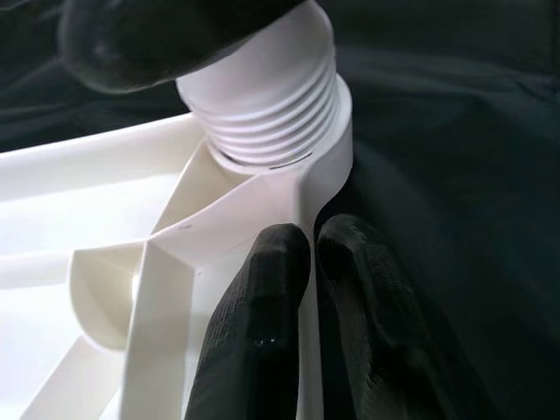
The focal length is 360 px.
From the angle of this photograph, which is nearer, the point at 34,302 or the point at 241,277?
the point at 241,277

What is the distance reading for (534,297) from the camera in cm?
12.1

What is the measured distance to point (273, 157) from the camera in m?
0.119

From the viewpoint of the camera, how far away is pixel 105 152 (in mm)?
171

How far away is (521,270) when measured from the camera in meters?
0.127

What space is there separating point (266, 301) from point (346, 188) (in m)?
0.102

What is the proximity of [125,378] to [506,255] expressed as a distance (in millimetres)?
137

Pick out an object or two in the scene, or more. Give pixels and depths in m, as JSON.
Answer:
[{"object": "threaded corner socket", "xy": [267, 114], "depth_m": 0.101}]

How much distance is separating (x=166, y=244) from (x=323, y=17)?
9.6cm

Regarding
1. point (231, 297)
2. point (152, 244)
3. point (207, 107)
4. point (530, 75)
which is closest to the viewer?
point (231, 297)

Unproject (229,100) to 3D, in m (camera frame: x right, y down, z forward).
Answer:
(-0.016, -0.032, 0.100)

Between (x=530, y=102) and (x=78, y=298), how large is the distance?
8.02 inches

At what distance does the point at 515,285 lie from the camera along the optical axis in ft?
0.409

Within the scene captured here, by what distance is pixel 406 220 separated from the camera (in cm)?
14.5

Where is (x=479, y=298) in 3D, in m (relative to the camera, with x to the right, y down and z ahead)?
(0.068, 0.030, 0.125)

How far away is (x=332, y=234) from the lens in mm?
94

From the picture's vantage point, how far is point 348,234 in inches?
3.35

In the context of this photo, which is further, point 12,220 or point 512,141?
point 12,220
